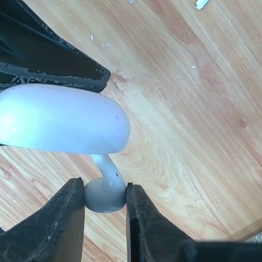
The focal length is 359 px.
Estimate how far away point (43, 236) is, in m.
0.086
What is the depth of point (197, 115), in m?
0.298
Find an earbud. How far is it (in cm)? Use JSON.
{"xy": [106, 190], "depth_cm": 14.3}
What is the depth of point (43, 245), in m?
0.080
